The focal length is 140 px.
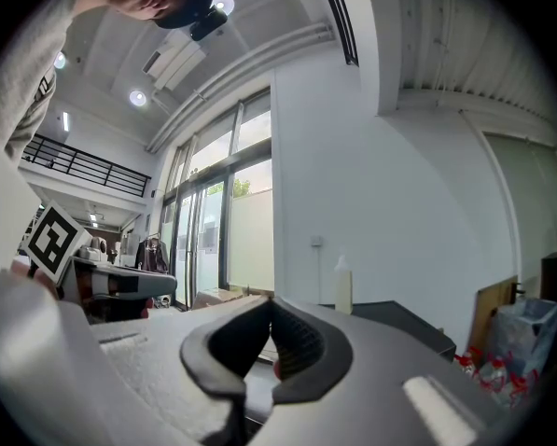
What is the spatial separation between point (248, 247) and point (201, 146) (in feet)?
10.185

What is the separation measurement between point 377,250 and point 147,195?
219.85 inches

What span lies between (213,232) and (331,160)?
6.133 ft

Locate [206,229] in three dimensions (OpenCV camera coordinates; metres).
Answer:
(-1.181, 0.109, 2.140)

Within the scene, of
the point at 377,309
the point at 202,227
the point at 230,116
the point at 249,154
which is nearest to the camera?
the point at 377,309

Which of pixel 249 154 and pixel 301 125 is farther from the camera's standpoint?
pixel 249 154

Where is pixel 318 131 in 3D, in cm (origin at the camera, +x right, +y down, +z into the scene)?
(40.5, -92.3, 125.2)

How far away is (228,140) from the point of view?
2510 mm

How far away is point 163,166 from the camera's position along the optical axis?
3.318m

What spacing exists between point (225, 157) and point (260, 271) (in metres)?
2.090

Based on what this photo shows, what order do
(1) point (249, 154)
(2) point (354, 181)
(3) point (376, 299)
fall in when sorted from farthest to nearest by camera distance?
(1) point (249, 154)
(2) point (354, 181)
(3) point (376, 299)

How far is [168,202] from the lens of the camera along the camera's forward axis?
3076 millimetres

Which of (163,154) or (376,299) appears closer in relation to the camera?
(376,299)

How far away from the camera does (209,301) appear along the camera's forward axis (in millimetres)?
1206

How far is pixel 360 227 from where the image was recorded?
93.9 cm

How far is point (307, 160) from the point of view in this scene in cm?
124.4

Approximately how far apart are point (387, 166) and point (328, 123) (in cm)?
71.9

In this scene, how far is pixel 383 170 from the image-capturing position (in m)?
0.924

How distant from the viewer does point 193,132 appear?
3.384 meters

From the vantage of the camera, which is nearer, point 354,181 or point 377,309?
point 377,309

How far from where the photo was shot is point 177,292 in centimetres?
221.4

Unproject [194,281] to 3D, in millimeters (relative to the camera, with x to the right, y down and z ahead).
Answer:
(-1418, 980, 2032)

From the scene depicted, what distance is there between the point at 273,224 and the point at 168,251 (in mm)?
2845
